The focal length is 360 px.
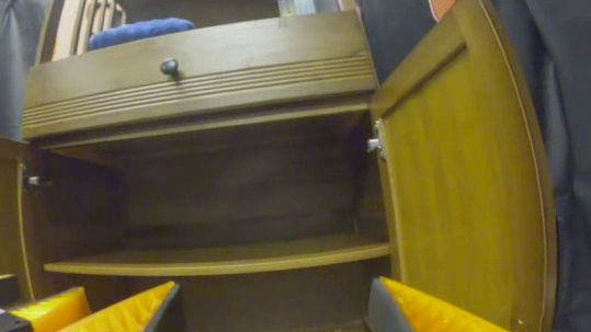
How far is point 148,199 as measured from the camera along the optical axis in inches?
30.99

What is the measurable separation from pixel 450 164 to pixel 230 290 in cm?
69.9

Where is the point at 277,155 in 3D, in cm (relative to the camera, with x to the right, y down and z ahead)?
(-4.0, -2.8, 80.2)

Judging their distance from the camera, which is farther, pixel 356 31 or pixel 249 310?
pixel 249 310

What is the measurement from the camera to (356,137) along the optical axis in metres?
0.62

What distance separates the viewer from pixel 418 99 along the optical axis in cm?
32.6

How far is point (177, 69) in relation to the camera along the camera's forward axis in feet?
1.45

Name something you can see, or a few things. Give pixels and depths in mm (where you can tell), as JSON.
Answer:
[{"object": "brown wooden shoe cabinet", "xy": [201, 71], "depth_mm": 454}, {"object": "bare inner shelf", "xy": [228, 256]}]

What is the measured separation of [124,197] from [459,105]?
0.77 meters

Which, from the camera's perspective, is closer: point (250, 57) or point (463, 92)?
point (463, 92)

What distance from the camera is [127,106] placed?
0.44 m

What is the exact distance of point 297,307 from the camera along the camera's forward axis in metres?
0.80

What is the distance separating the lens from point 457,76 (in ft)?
0.80

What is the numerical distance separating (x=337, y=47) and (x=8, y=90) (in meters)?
0.89

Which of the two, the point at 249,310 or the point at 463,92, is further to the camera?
the point at 249,310

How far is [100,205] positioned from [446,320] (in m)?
0.71

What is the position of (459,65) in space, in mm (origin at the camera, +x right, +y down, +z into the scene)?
(127, -84, 237)

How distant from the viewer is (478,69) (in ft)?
0.70
